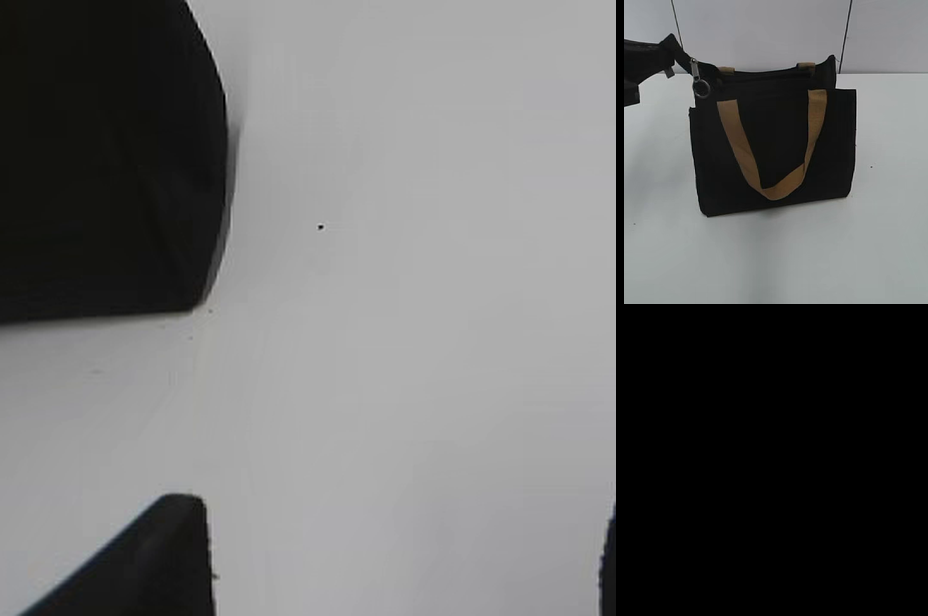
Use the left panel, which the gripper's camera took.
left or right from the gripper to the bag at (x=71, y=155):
Left.
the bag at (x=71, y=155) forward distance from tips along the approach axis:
291 mm.
